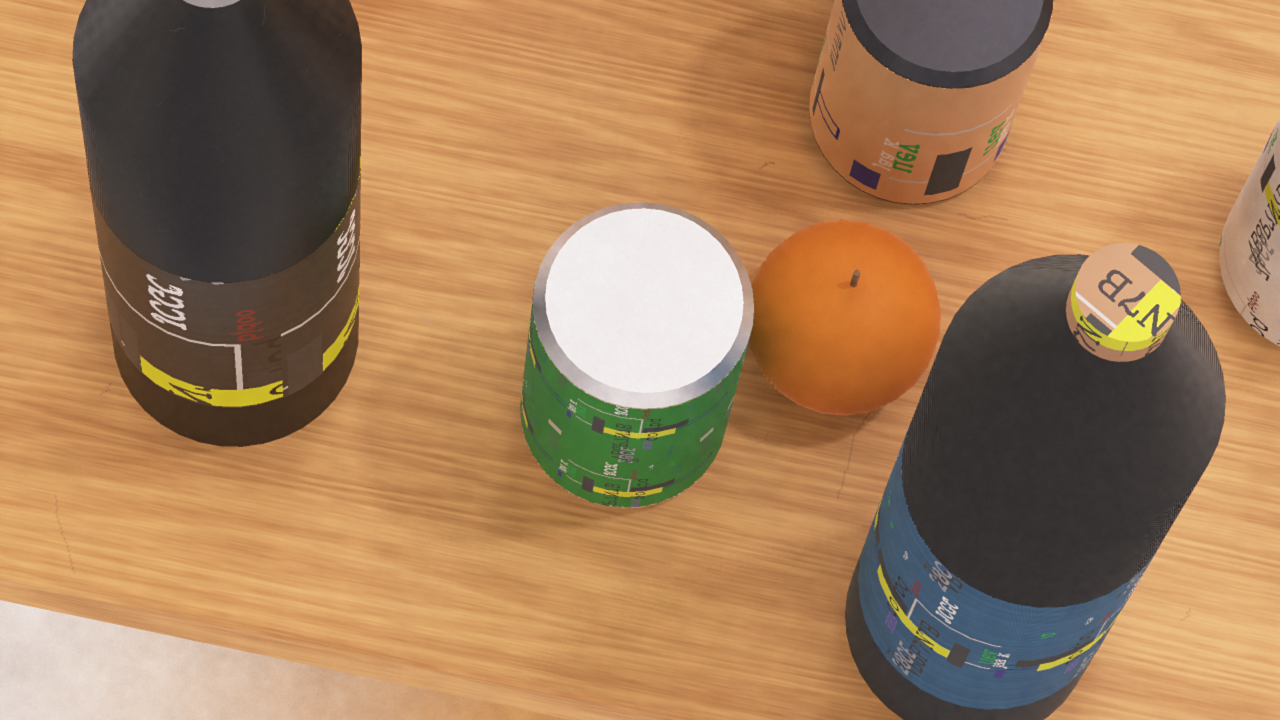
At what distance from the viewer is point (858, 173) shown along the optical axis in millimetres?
1474

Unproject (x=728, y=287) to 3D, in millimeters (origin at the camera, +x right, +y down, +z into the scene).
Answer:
(30, -24, 1353)

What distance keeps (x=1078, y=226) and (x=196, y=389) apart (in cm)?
33.5

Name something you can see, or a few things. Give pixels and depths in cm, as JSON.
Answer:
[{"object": "bottle", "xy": [1033, 485], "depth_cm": 119.3}]

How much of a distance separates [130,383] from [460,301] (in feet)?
0.404

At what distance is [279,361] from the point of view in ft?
4.490

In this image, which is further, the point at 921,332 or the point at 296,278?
the point at 921,332

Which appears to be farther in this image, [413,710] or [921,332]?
[413,710]

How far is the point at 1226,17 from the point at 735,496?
0.270 metres

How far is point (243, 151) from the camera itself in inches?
47.78

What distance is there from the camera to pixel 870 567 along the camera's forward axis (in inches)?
53.62

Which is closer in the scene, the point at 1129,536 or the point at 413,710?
the point at 1129,536

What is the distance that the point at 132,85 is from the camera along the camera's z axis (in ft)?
3.958

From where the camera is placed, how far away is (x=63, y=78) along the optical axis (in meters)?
1.484

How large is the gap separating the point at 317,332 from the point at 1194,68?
1.193ft

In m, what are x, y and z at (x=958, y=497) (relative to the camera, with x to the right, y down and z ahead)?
(0.096, 0.041, 1.225)

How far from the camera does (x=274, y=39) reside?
1.195 meters

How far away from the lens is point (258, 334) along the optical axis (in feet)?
4.392
